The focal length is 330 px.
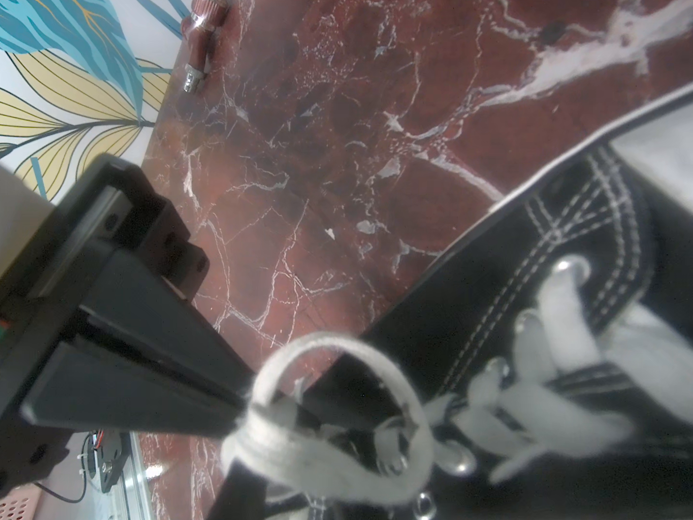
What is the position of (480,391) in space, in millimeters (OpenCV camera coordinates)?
(36, 34, 98)

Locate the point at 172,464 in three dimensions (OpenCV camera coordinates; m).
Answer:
(-0.158, 0.173, 0.272)

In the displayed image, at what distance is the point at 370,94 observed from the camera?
0.205m

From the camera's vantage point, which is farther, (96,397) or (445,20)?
(445,20)

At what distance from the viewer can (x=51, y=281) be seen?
0.276 feet

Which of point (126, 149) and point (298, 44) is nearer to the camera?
point (298, 44)

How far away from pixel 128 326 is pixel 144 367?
0.039 feet

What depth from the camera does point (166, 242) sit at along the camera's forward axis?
128 mm

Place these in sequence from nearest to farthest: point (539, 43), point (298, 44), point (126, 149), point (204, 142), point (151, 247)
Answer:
point (151, 247) → point (539, 43) → point (298, 44) → point (204, 142) → point (126, 149)

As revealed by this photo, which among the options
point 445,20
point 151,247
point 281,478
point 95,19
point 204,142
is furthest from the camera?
point 95,19

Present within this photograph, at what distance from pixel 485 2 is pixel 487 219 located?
0.112 metres

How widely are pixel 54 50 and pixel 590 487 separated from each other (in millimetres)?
690

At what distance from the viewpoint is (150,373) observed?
8.4 centimetres

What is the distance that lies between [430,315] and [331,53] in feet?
0.638

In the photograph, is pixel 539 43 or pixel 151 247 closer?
pixel 151 247

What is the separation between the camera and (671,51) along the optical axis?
0.125 metres

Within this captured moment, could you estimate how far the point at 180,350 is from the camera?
88 mm

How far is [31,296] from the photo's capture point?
8.1 cm

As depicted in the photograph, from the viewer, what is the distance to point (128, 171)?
0.105 metres

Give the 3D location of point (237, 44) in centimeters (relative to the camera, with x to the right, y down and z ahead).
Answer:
(-11.9, -21.7, 34.2)

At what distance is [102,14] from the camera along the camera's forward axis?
1.470 feet

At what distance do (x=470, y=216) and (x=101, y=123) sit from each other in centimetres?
61.7

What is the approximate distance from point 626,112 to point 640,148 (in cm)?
4.4
